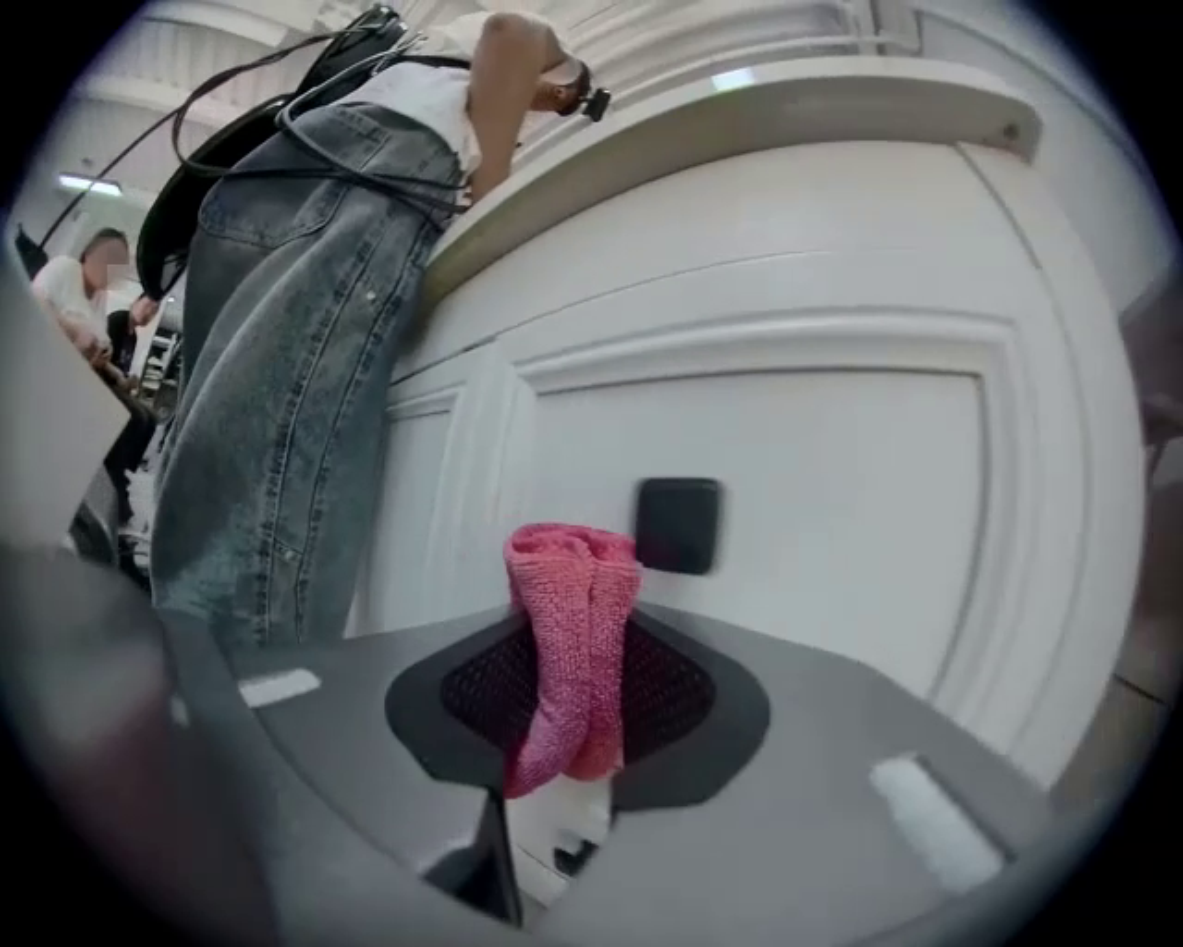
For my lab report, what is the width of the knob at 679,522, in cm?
I'd say 2.8 cm.
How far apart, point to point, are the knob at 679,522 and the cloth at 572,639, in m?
Straight line: 0.050 m.
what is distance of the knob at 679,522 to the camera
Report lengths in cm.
The knob at 679,522 sits about 8.4 cm away.
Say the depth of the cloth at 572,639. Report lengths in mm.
The cloth at 572,639 sits about 79 mm away.
